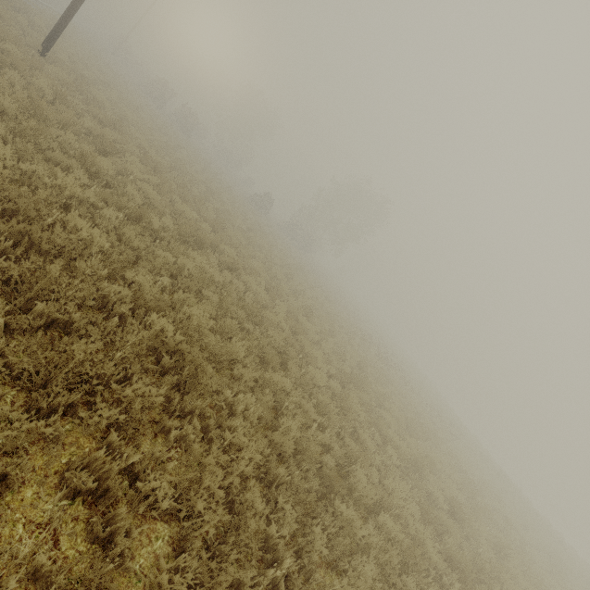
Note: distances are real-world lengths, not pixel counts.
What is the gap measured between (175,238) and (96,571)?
7.44m

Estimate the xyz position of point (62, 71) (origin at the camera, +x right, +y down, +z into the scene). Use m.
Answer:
(-8.81, -8.47, 11.22)

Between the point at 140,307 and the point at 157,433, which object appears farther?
the point at 140,307

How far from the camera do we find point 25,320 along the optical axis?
3352 mm

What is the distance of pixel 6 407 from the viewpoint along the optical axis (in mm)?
2389

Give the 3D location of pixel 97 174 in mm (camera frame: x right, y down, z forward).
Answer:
(-4943, -3018, 7419)

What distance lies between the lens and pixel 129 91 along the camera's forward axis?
83.6 ft

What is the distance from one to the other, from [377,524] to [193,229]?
8.94 meters

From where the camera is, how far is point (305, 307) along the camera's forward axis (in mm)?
14197

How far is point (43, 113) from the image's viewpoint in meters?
7.17

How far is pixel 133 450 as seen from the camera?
3.08 metres

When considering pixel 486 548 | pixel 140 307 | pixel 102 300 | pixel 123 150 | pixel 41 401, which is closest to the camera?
pixel 41 401

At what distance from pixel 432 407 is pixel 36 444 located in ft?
75.7

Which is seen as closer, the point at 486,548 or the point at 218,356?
the point at 218,356

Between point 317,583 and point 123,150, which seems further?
point 123,150

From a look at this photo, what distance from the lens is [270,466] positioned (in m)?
4.41

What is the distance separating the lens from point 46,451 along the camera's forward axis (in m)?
2.72

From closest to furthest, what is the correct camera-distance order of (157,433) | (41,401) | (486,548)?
(41,401)
(157,433)
(486,548)

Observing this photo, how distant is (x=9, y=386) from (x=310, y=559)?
4.03 metres

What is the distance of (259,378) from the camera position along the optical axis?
20.9ft

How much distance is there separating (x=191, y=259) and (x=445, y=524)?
919 cm

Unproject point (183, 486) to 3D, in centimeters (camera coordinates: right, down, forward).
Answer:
(-117, 203, 313)
